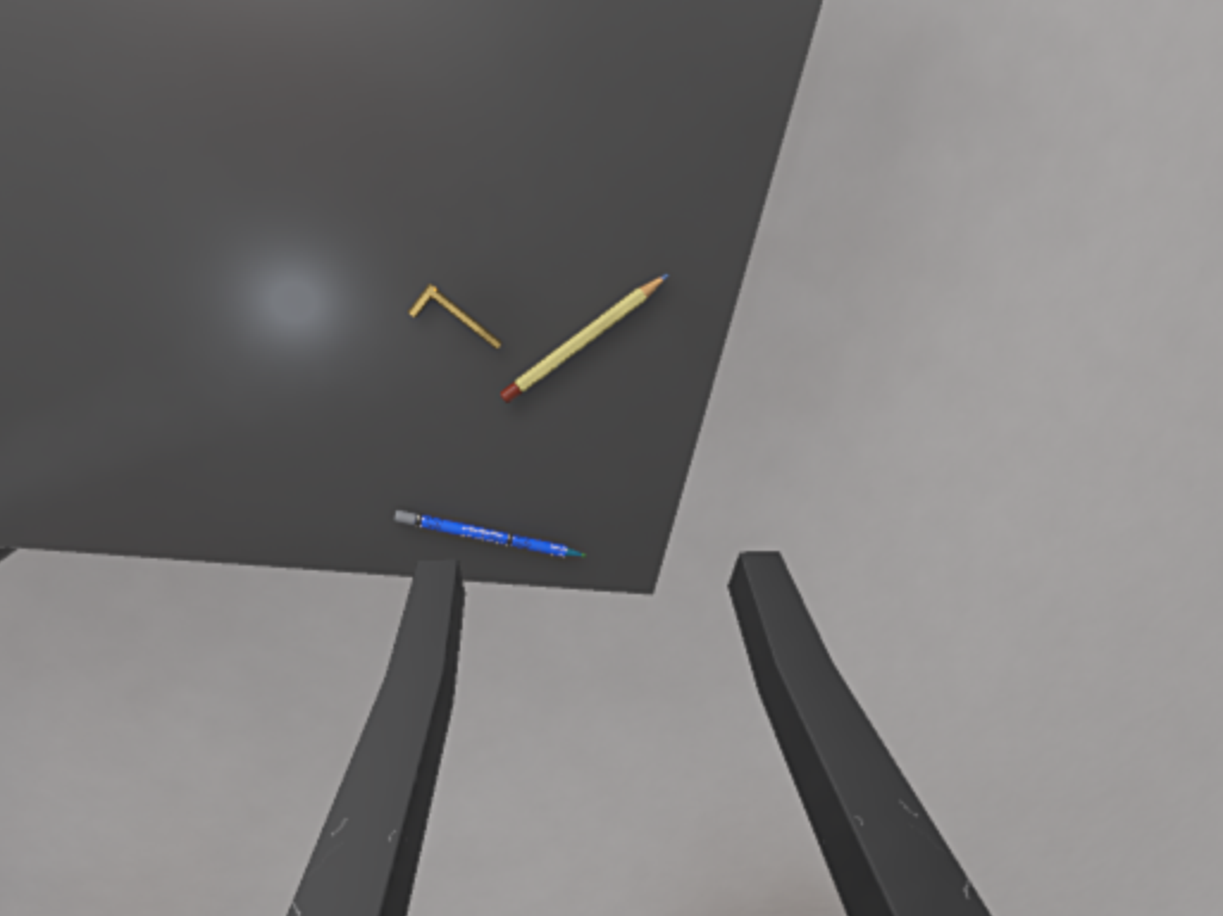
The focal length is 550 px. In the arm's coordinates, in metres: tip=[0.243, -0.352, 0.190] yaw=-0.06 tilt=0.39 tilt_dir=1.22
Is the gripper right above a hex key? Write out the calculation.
Hex key: pixel (454, 311)
Going straight down, the gripper lands at: (516, 344)
Offset right in the image ≈ -0.039 m
Offset up in the image ≈ 0.025 m
Image right, in the arm's axes = (cos(yaw), sin(yaw)) = (cos(-0.06), sin(-0.06)) = (0.998, -0.060)
Image up, in the arm's axes = (-sin(yaw), cos(yaw)) = (0.060, 0.998)
Move = offset right * image right + offset up * image up = -0.039 * (0.998, -0.060) + 0.025 * (0.060, 0.998) = (-0.037, 0.027) m
New position = tip + move = (0.243, -0.352) + (-0.037, 0.027) = (0.206, -0.325) m
Distance to move = sqrt((-0.037)^2 + 0.027^2) = 0.046 m
Lined up (within 0.02 m)? 0.046 >= 0.02, so no
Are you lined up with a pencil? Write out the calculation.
Pencil: pixel (580, 339)
Going straight down, the gripper lands at: (516, 344)
Offset right in the image ≈ 0.042 m
Offset up in the image ≈ 0.004 m
Image right, in the arm's axes = (cos(yaw), sin(yaw)) = (cos(-0.06), sin(-0.06)) = (0.998, -0.060)
Image up, in the arm's axes = (-sin(yaw), cos(yaw)) = (0.060, 0.998)
Move = offset right * image right + offset up * image up = 0.042 * (0.998, -0.060) + 0.004 * (0.060, 0.998) = (0.042, 0.001) m
New position = tip + move = (0.243, -0.352) + (0.042, 0.001) = (0.285, -0.351) m
Distance to move = sqrt(0.042^2 + 0.001^2) = 0.042 m
Lined up (within 0.02 m)? 0.042 >= 0.02, so no
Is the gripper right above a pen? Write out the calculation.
Pen: pixel (482, 533)
Going straight down, the gripper lands at: (516, 344)
Offset right in the image ≈ -0.032 m
Offset up in the image ≈ -0.137 m
Image right, in the arm's axes = (cos(yaw), sin(yaw)) = (cos(-0.06), sin(-0.06)) = (0.998, -0.060)
Image up, in the arm's axes = (-sin(yaw), cos(yaw)) = (0.060, 0.998)
Move = offset right * image right + offset up * image up = -0.032 * (0.998, -0.060) + (-0.137) * (0.060, 0.998) = (-0.040, -0.135) m
New position = tip + move = (0.243, -0.352) + (-0.040, -0.135) = (0.203, -0.487) m
Distance to move = sqrt((-0.040)^2 + (-0.135)^2) = 0.141 m
Lined up (within 0.02 m)? 0.141 >= 0.02, so no
